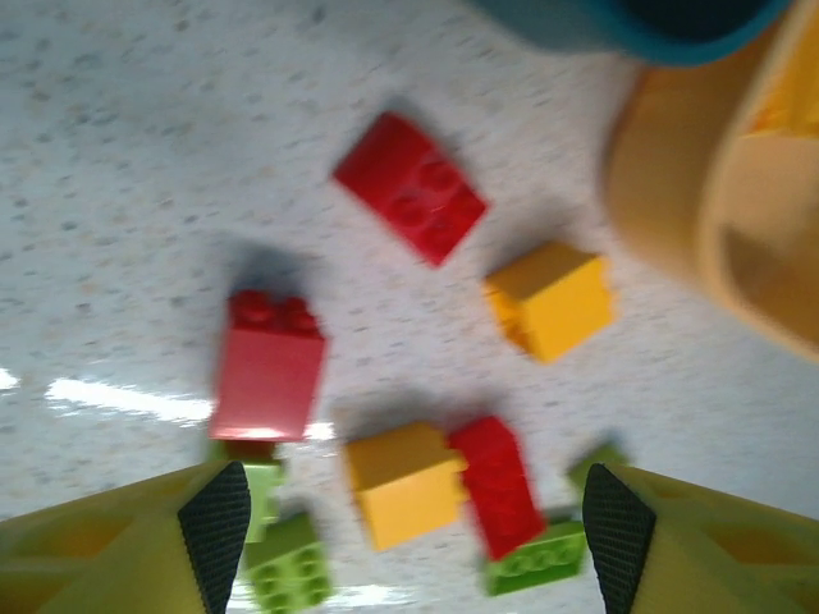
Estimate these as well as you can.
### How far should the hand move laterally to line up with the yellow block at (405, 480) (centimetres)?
left: 0.4 centimetres

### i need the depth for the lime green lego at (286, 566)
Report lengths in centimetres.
approx. 19.6 centimetres

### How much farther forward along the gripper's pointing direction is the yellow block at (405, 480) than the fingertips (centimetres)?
approx. 7.1 centimetres

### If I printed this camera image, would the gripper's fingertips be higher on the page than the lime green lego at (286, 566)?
yes

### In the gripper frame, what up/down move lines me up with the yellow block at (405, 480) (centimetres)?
down: 7.2 centimetres

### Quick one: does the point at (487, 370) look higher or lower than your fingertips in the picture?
higher

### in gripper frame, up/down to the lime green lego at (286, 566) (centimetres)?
down: 10.8 centimetres

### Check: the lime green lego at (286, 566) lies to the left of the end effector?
yes

